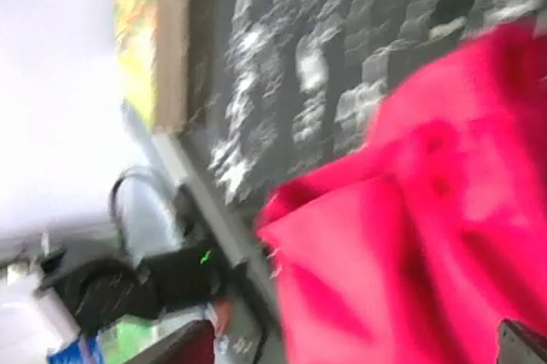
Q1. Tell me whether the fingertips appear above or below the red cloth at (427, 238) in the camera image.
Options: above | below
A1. below

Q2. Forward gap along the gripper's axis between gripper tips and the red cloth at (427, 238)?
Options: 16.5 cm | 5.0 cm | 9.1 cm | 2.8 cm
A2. 9.1 cm

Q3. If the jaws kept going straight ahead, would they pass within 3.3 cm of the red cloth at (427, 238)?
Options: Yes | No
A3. No

